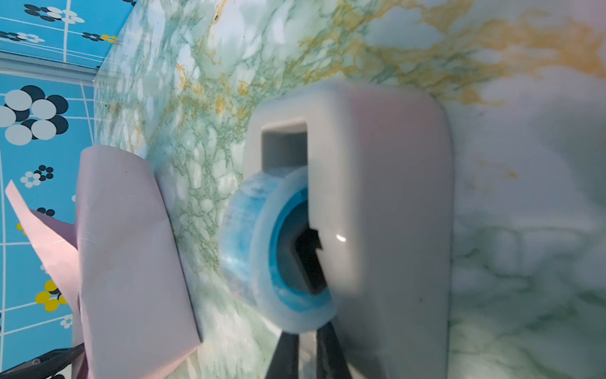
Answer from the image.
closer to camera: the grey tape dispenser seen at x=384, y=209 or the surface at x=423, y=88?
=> grey tape dispenser seen at x=384, y=209
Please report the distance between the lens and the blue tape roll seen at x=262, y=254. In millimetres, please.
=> 77
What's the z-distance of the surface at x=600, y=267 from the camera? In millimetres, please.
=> 73
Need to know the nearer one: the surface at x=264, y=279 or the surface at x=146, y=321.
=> surface at x=264, y=279
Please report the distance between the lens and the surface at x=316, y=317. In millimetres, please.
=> 86
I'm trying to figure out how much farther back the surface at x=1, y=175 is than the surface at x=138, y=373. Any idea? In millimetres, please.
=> 461
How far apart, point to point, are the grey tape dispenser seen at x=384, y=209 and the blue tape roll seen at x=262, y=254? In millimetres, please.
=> 34
